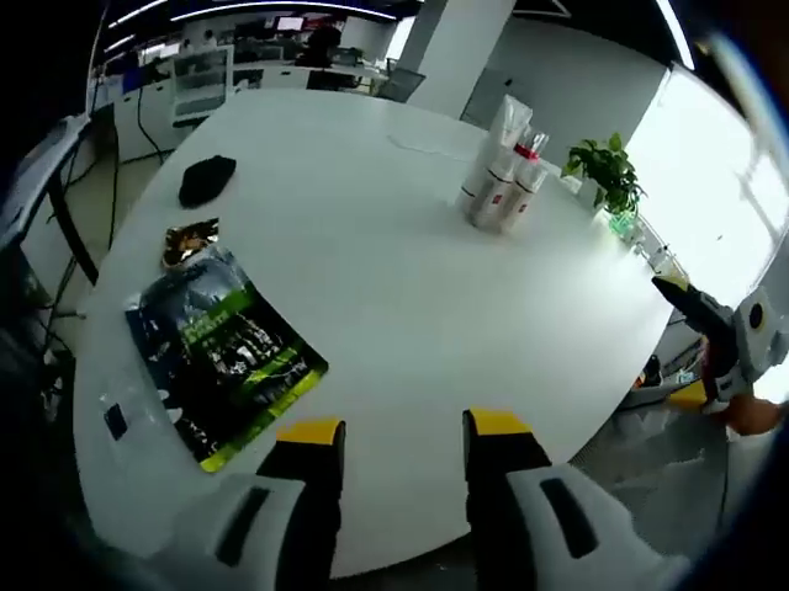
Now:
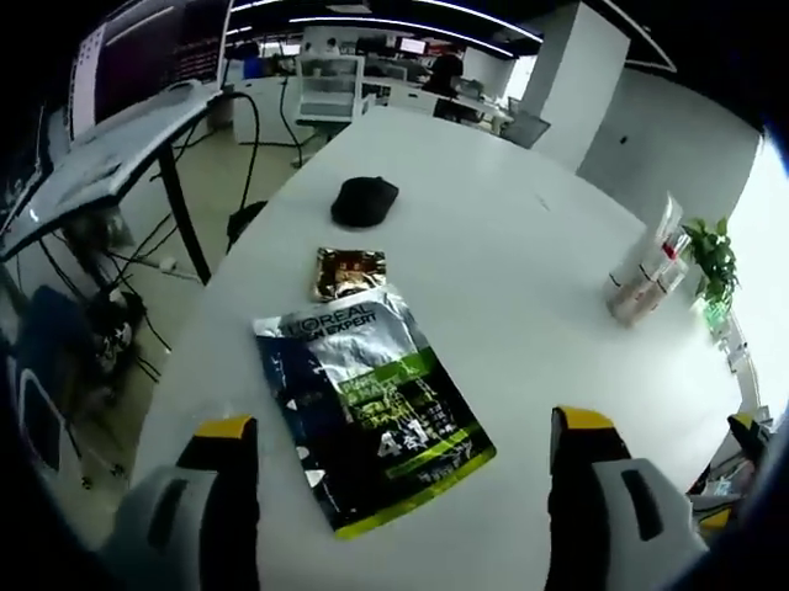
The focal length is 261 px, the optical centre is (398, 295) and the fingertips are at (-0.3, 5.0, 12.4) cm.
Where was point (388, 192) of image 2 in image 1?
[227, 166]
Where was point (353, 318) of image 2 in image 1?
[190, 275]
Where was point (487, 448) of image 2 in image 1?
[318, 364]
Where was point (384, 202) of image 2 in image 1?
[223, 176]
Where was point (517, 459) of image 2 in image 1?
[354, 374]
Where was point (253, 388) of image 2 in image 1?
[128, 354]
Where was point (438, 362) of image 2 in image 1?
[258, 294]
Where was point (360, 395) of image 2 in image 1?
[198, 335]
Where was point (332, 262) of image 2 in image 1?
[176, 238]
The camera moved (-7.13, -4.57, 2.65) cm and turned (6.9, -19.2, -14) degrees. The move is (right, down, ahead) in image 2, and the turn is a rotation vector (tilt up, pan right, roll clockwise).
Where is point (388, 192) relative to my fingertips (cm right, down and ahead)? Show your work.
Same point in image 1: (227, 166)
Lens distortion: too large to triangulate
Depth ≈ 30.1 cm
Right of the camera ≈ -1.2 cm
Down from the camera ≈ -12.6 cm
Offset = (right, down, depth) - fingertips = (-1.2, -12.6, 30.1) - (-0.3, 5.0, 12.4) = (-0.9, -17.6, 17.7) cm
Between the fingers? no
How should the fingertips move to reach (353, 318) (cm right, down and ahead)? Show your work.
Same point in image 1: (190, 275)
Lens distortion: too large to triangulate
Depth ≈ 19.7 cm
Right of the camera = (x - centre x) · depth / focal length = (353 - 398) · 19.7 / 261 = -3.4 cm
Down from the camera = (y - centre y) · depth / focal length = (318 - 295) · 19.7 / 261 = 1.7 cm
Offset = (right, down, depth) - fingertips = (-3.4, 1.7, 19.7) - (-0.3, 5.0, 12.4) = (-3.1, -3.3, 7.3) cm
Between the fingers? no
